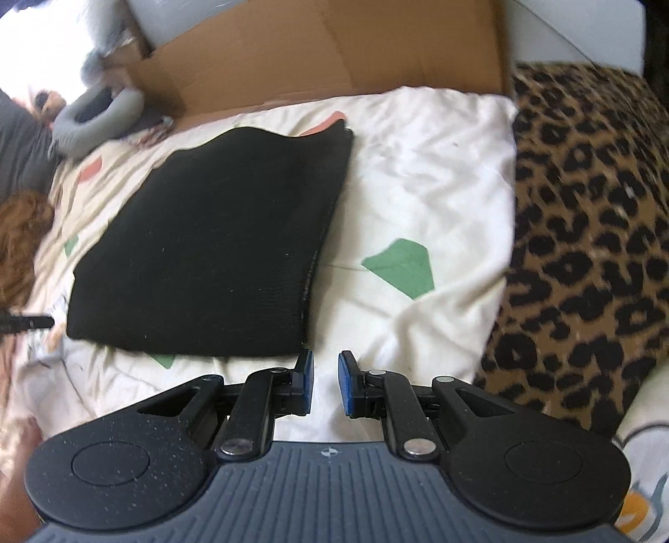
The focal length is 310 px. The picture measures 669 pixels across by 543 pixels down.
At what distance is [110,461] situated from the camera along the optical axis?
43 millimetres

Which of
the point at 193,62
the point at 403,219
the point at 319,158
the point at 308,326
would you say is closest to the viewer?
the point at 308,326

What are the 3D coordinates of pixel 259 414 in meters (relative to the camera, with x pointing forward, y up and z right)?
(0.069, -0.031, -0.018)

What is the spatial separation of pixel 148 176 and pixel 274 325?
373mm

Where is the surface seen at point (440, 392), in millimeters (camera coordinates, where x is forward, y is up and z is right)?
(84, -31, 32)

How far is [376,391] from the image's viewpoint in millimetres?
97

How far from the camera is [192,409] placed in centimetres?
6.8

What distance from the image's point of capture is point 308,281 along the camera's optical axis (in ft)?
0.65

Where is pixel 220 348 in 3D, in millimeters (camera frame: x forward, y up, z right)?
(202, -42, -78)

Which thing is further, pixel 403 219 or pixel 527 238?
pixel 403 219

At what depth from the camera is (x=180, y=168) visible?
331 mm

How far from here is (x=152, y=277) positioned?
0.823 feet

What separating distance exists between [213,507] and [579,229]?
20.7cm

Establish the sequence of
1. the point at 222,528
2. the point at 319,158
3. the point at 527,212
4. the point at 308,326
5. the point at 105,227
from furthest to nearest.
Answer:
the point at 105,227 > the point at 319,158 > the point at 308,326 > the point at 527,212 > the point at 222,528

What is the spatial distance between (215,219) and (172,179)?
0.443ft

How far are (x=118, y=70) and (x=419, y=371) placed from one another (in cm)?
99.9

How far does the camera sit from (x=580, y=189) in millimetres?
138

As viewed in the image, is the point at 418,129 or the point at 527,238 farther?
the point at 418,129

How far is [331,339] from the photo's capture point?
0.649 ft

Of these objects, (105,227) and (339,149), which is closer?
(339,149)

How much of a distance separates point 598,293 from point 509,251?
0.07 metres

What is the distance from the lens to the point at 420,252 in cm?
21.2

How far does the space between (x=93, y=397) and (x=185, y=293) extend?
0.481ft
